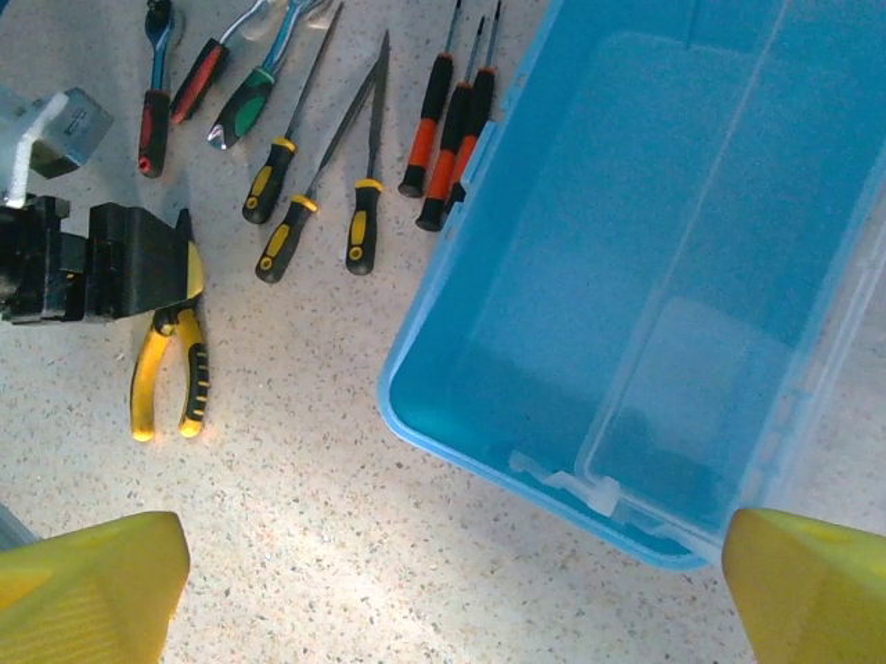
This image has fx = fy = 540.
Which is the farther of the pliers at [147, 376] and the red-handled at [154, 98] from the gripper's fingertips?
The red-handled
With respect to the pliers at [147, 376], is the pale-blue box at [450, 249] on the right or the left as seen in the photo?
Right
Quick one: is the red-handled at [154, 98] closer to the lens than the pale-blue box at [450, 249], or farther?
Farther
